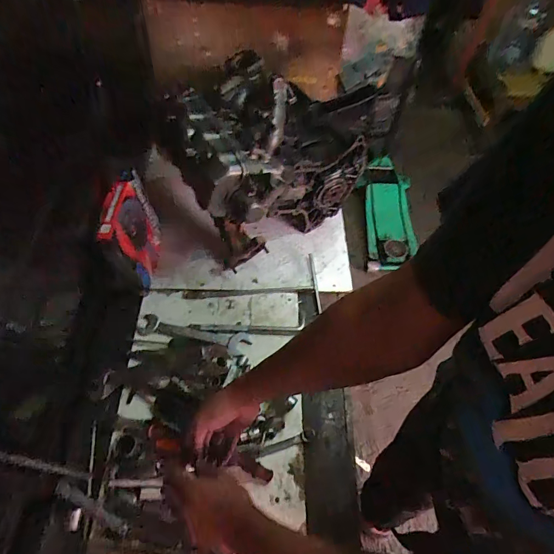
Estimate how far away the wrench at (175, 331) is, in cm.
85.8
